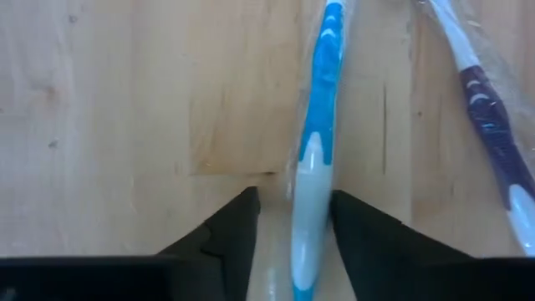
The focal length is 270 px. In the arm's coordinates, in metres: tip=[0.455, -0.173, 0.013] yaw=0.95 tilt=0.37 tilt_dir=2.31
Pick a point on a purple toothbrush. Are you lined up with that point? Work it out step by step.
Purple toothbrush: at (486, 125)
Going straight down, the gripper lands at: (294, 200)
Gap right in the image ≈ 0.063 m
Gap up in the image ≈ 0.028 m
Image right, in the arm's axes = (cos(yaw), sin(yaw)) = (cos(0.95), sin(0.95)) = (0.582, 0.813)
Image up, in the arm's axes = (-sin(yaw), cos(yaw)) = (-0.813, 0.582)
Move = gap right × image right + gap up × image up = 0.063 × (0.582, 0.813) + 0.028 × (-0.813, 0.582) = (0.014, 0.068) m
Goal = tip + move = (0.455, -0.173) + (0.014, 0.068) = (0.469, -0.105) m
Length of the move = √(0.014² + 0.068²) = 0.069 m
Lined up (within 0.02 m)? 0.069 ≥ 0.02, so no
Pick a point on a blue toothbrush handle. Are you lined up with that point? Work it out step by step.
Blue toothbrush handle: at (317, 159)
Going straight down, the gripper lands at: (294, 200)
Gap right in the image ≈ 0.003 m
Gap up in the image ≈ 0.017 m
Image right, in the arm's axes = (cos(yaw), sin(yaw)) = (cos(0.95), sin(0.95)) = (0.582, 0.813)
Image up, in the arm's axes = (-sin(yaw), cos(yaw)) = (-0.813, 0.582)
Move = gap right × image right + gap up × image up = 0.003 × (0.582, 0.813) + 0.017 × (-0.813, 0.582) = (-0.012, 0.012) m
Goal = tip + move = (0.455, -0.173) + (-0.012, 0.012) = (0.443, -0.161) m
Length of the move = √((-0.012)² + 0.012²) = 0.017 m
Lined up (within 0.02 m)? 0.017 < 0.02, so yes
